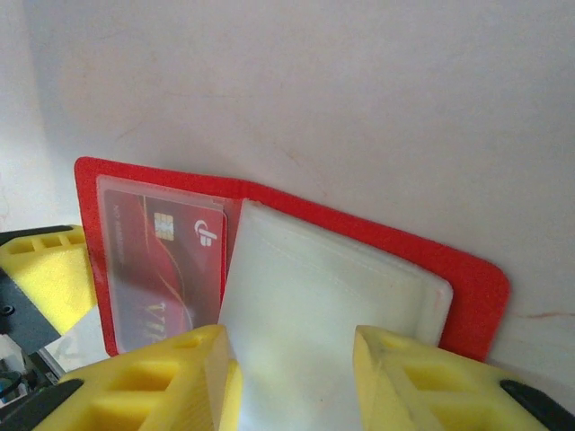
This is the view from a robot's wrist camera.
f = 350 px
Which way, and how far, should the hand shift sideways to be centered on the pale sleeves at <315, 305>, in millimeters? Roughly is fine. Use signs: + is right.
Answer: +8
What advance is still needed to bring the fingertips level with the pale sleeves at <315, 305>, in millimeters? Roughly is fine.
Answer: 23
